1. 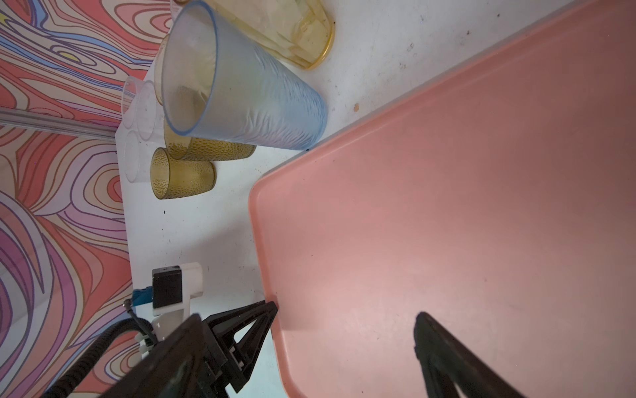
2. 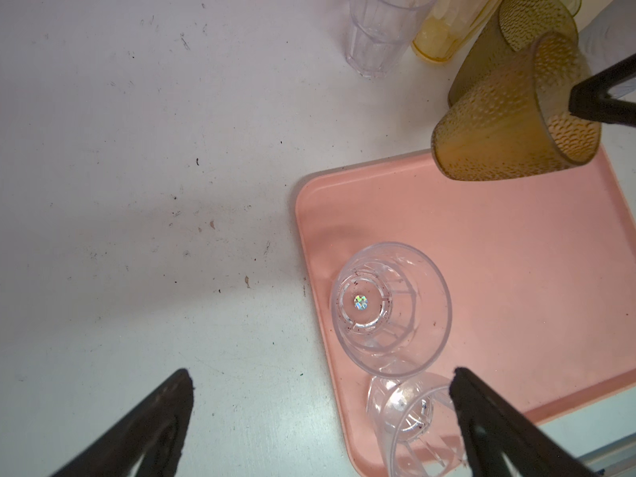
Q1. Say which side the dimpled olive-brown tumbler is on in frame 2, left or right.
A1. right

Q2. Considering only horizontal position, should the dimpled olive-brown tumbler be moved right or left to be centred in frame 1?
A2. right

